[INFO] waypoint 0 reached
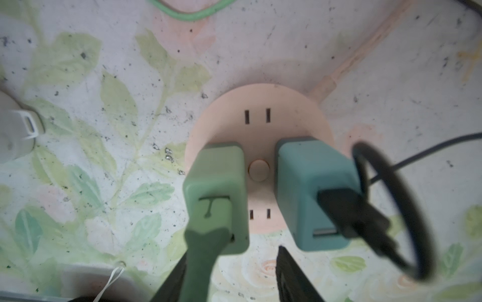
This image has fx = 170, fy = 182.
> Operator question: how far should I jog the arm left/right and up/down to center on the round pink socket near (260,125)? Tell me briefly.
Move 1.7cm to the right and 5.9cm up.
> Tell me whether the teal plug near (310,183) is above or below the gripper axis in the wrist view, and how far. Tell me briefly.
Just 5.1cm up.
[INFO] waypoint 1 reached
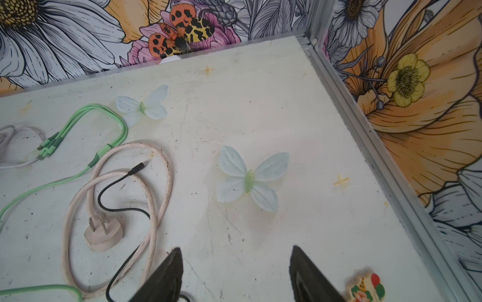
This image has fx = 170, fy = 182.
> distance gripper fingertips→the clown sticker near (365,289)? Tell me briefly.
About 17.1cm from the clown sticker near (365,289).
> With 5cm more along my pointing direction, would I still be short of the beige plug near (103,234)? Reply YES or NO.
YES
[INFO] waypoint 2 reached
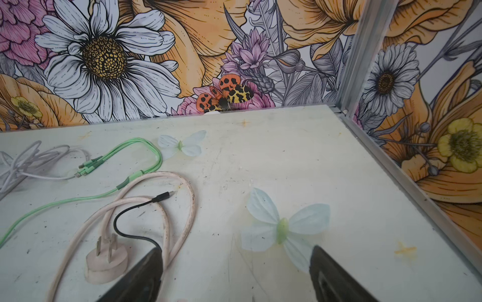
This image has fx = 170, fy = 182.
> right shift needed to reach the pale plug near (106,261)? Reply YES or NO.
NO
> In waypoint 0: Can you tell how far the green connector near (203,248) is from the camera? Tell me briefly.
It's about 4.7cm away.
